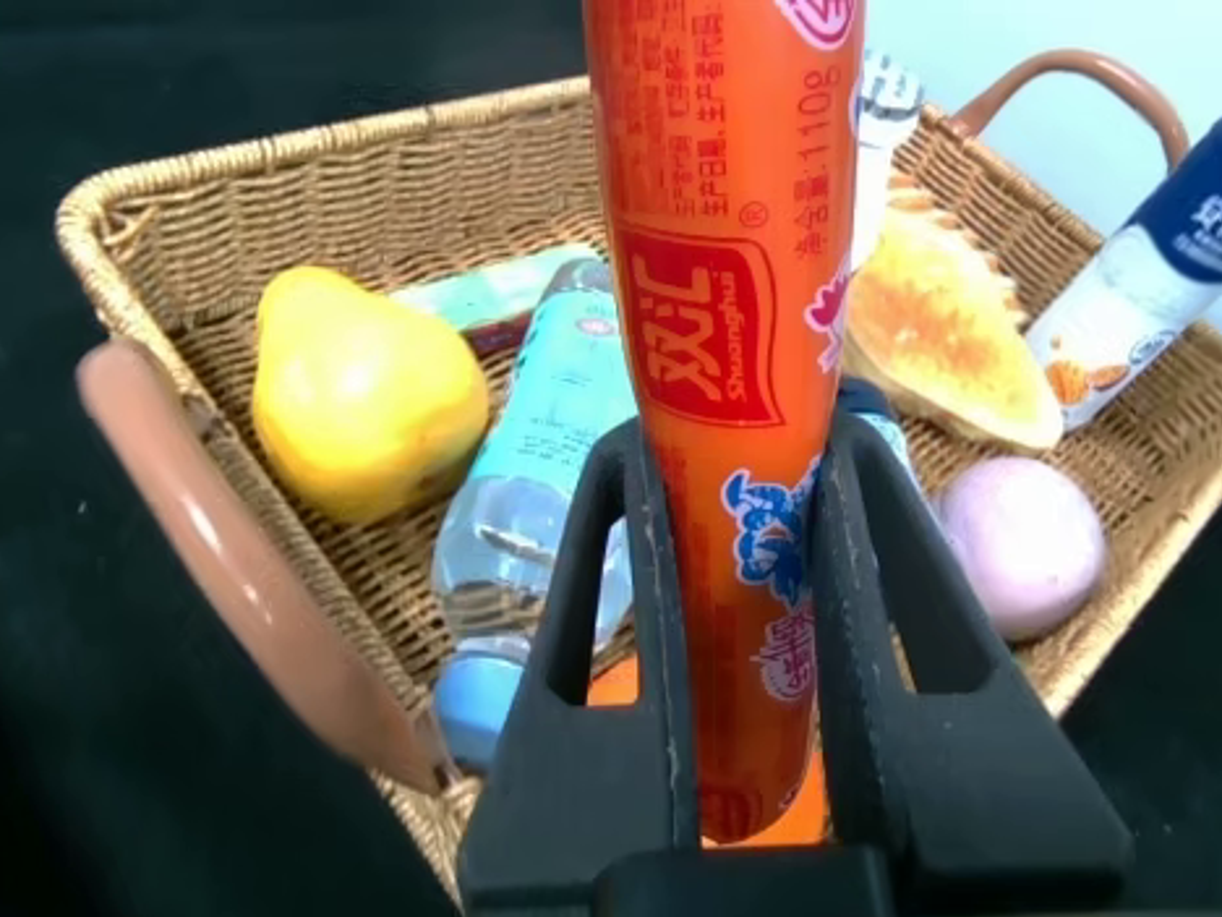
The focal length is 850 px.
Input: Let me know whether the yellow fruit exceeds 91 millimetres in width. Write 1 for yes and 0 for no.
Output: 0
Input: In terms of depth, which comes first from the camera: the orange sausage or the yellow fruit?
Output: orange sausage
